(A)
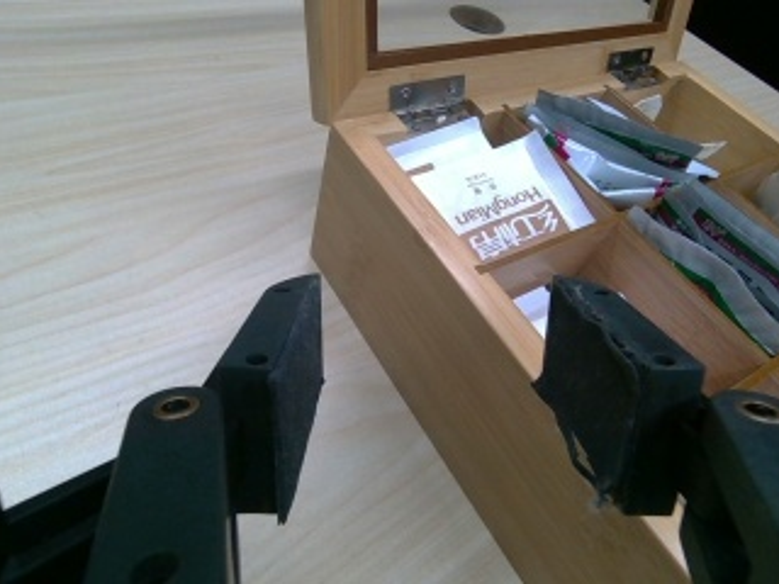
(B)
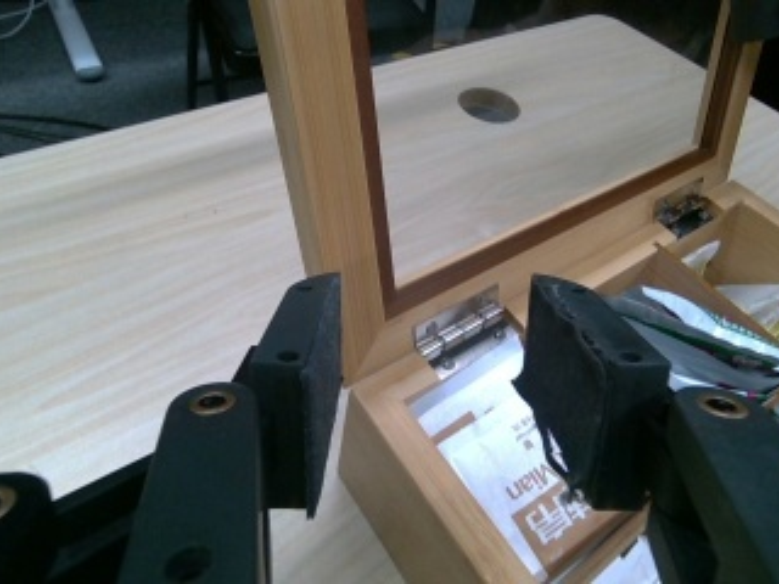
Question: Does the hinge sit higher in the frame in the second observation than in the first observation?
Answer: No

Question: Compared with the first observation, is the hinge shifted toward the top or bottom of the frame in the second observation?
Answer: Bottom

